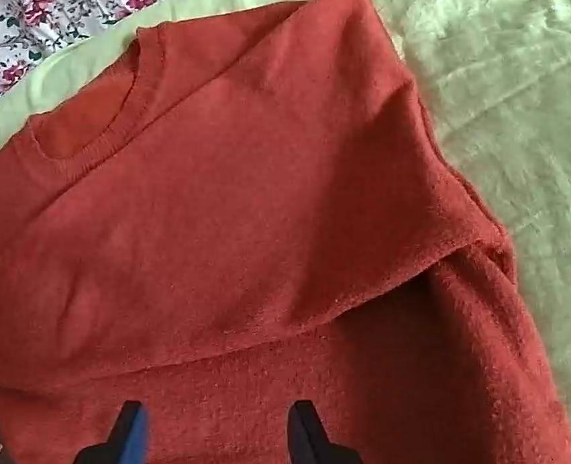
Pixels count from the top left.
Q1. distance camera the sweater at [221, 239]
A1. 216 millimetres

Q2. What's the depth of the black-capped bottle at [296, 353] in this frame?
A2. I can't find the black-capped bottle in this picture.

